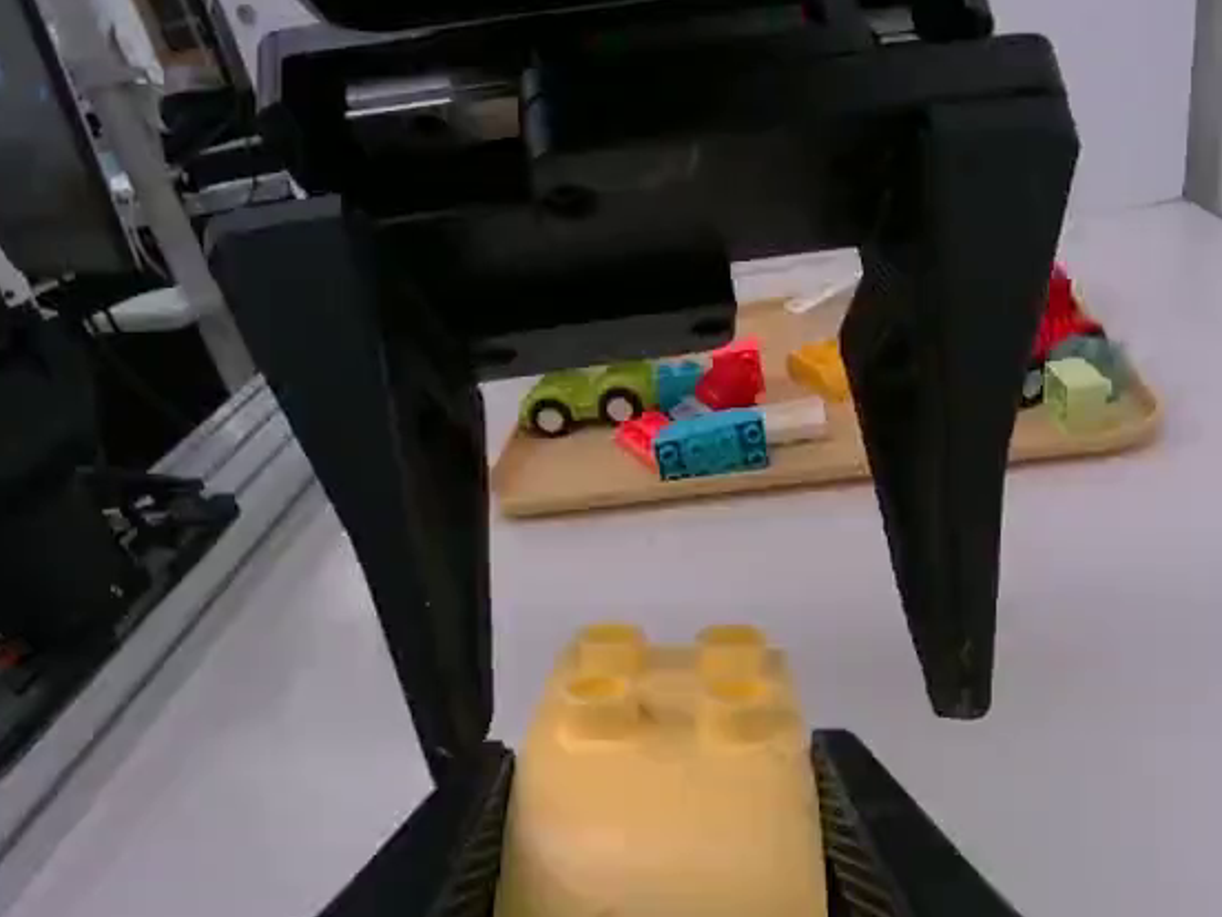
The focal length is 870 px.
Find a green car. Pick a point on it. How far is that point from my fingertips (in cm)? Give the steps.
Where the fingertips would meet: at (668, 784), depth ≈ 9.5 cm
Green car: at (612, 395), depth ≈ 57.1 cm
Ahead = object depth − fingertip depth = 57.1 − 9.5 = 47.6 cm
Right of the fingertips ≈ -3.4 cm
Down from the fingertips ≈ -8.1 cm
Distance = √(ahead² + right² + down²) = √(47.6² + (-3.4)² + (-8.1)²) = 48.4 cm
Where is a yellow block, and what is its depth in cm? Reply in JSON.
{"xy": [663, 856], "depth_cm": 8.3}
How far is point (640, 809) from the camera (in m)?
0.086
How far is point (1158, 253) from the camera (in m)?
0.651
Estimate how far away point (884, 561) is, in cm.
40.6
